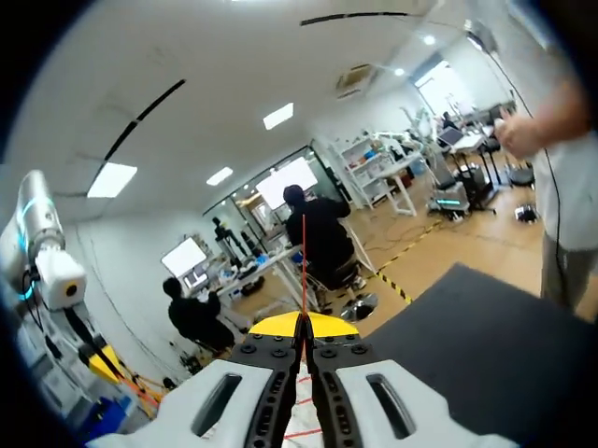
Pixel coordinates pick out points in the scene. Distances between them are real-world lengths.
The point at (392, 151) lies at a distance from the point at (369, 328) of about 14.5 feet.
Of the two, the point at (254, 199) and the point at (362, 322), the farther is the point at (254, 199).
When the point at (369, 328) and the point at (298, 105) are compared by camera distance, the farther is the point at (298, 105).
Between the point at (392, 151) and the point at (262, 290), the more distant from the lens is the point at (392, 151).
